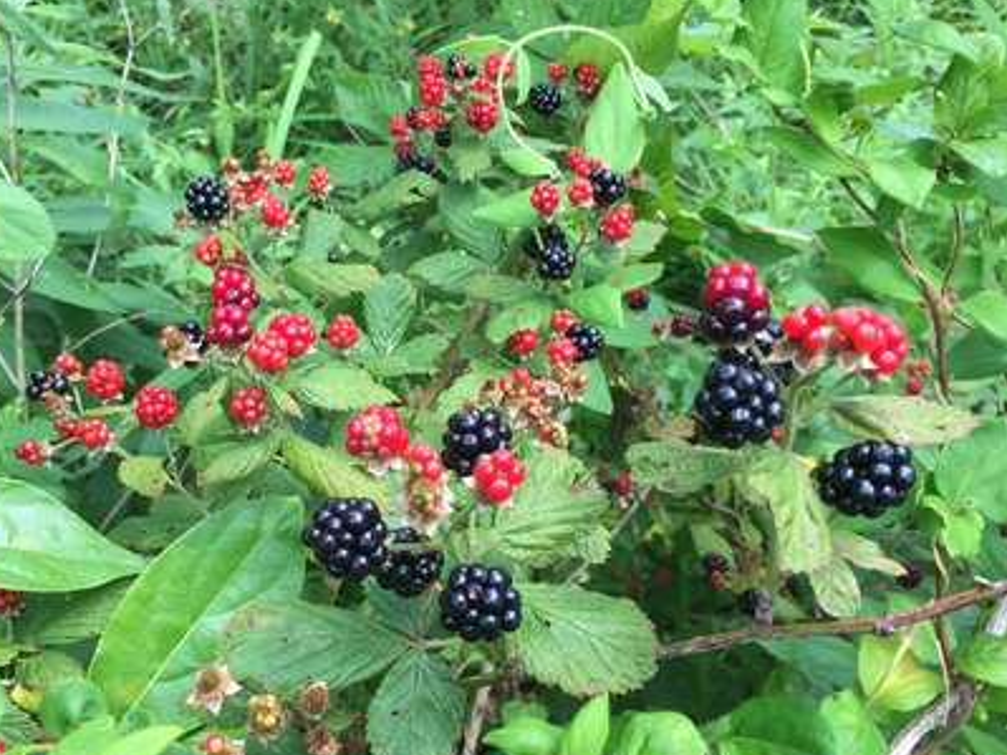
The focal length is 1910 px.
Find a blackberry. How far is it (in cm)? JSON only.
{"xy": [866, 478], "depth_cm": 41.0}
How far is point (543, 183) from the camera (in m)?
0.52
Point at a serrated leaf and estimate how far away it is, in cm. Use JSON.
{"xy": [309, 645], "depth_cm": 40.9}
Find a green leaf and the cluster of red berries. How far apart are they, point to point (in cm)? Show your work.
Green leaf: at (195, 602), depth ≈ 41.7 cm
Cluster of red berries: at (849, 337), depth ≈ 39.3 cm
Gap across the image ≈ 14.9 cm
Depth gap = 41.7 − 39.3 = 2.4 cm
Straight-line distance = √(gap across the image² + depth gap²) = √(14.9² + 2.4²) = 15.1 cm
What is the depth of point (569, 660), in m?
0.41
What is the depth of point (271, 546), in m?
0.42
